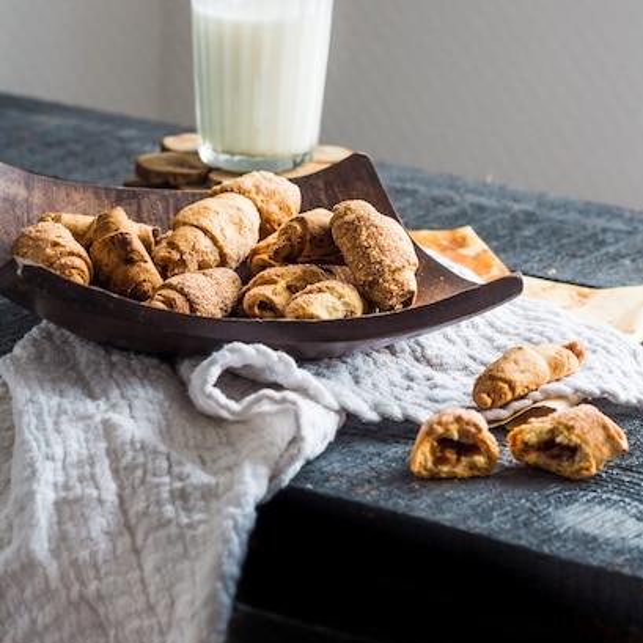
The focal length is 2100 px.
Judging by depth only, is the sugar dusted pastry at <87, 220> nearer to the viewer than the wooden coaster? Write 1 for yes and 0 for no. 1
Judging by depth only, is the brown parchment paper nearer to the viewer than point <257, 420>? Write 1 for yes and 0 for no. 0
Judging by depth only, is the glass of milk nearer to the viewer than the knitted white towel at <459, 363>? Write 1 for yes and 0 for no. 0
